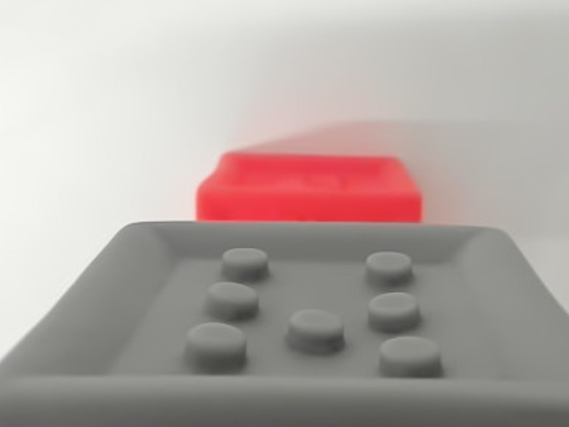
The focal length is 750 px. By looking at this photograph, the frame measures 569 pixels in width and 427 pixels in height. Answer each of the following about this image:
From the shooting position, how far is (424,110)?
0.222 meters

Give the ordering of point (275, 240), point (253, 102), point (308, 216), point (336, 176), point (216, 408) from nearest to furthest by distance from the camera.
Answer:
point (216, 408) → point (275, 240) → point (308, 216) → point (336, 176) → point (253, 102)

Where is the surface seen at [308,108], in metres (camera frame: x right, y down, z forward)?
(0.007, -0.031, 0.224)

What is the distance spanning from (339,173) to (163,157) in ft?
0.183

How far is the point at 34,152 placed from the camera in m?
0.231

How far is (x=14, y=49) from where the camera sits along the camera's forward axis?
0.735 feet

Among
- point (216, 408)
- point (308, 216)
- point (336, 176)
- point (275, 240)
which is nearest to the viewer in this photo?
point (216, 408)

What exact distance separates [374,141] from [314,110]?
0.020 metres

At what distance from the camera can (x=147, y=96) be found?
0.739 feet

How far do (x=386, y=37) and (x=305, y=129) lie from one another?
3.5 centimetres

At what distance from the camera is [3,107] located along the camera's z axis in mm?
228

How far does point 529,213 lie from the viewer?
228 millimetres

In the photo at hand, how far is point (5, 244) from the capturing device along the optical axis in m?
0.238

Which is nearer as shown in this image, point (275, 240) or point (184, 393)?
point (184, 393)

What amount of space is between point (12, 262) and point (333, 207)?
0.115 meters

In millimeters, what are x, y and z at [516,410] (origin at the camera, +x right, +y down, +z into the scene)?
(22, 18, 68)

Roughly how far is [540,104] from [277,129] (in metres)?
0.078

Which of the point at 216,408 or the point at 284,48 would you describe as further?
the point at 284,48

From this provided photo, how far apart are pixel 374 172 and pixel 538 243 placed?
0.060 m

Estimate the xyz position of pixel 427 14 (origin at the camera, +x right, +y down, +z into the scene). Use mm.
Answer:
(41, -57, 217)

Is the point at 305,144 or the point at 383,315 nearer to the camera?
the point at 383,315

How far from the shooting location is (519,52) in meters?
0.218

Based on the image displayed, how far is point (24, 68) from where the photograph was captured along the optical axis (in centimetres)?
22.5
